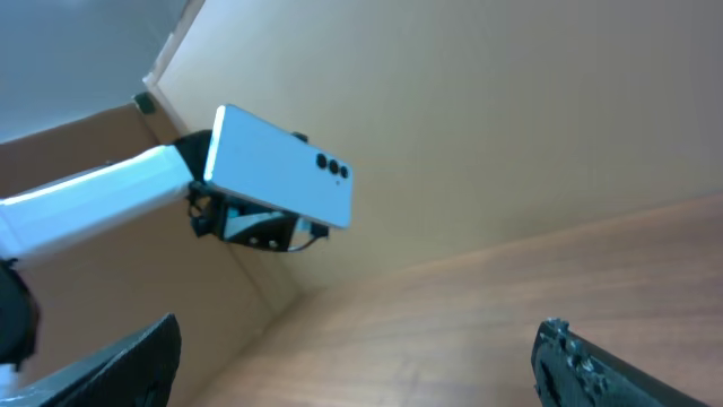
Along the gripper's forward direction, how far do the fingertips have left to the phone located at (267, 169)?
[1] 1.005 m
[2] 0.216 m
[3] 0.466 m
2
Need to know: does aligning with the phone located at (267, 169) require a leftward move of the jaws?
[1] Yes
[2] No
1
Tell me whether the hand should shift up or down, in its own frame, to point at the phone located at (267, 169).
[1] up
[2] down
2
